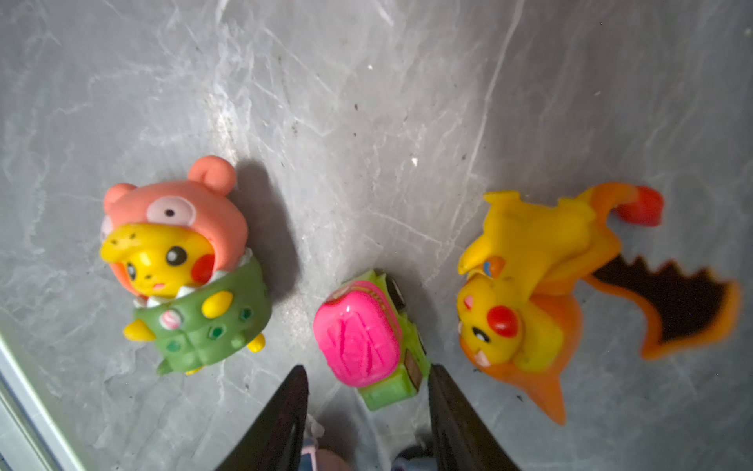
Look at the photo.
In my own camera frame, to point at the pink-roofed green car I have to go up.
